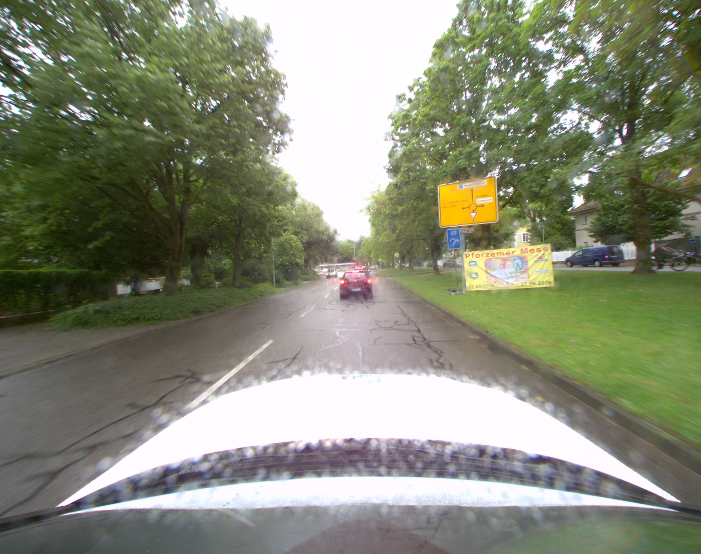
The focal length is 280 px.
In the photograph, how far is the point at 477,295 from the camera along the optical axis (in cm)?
1074

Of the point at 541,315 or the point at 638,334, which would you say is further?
the point at 541,315

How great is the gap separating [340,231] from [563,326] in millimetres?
48560

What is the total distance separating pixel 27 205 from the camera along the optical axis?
38.0ft

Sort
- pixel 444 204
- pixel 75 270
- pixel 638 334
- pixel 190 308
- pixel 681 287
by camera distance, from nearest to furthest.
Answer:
pixel 638 334 < pixel 681 287 < pixel 190 308 < pixel 444 204 < pixel 75 270

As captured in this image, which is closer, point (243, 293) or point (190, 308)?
point (190, 308)

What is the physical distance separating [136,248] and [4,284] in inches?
199

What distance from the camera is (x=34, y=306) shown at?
34.4 ft

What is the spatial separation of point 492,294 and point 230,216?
15.4 m

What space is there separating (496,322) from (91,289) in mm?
16080

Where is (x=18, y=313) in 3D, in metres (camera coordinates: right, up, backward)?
(-11.27, -1.23, -9.80)

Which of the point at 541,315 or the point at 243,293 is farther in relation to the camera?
the point at 243,293

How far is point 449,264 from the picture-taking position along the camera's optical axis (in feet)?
185

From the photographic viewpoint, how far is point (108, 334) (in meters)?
8.27

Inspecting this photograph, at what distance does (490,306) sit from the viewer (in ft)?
26.7

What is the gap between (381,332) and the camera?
6.62m

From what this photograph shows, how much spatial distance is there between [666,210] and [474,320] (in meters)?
29.9

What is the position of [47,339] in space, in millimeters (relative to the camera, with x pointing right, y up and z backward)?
(-8227, -1671, -7820)

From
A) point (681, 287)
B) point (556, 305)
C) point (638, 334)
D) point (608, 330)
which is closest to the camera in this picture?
point (638, 334)

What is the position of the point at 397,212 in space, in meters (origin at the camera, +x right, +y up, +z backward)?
(3.47, 4.73, -20.38)

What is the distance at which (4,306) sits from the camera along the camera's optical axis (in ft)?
31.3

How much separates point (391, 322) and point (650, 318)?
212 inches

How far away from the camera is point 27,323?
390 inches
